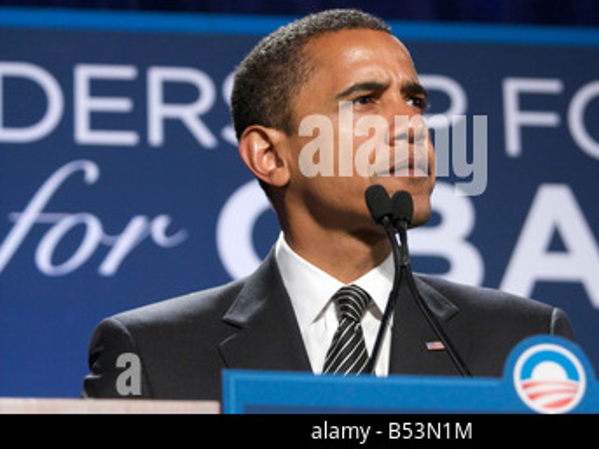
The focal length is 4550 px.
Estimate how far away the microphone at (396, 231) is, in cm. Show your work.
Opposite edges: (372, 185), (373, 371)
True size parallel to the image plane ≈ 21.4 cm
Size in pixels = √((373 − 372)² + (371 − 185)²) = 186 px
Depth = focal length × true size ÷ size in pixels = 4550 × 21.4 ÷ 186 = 523.5 cm
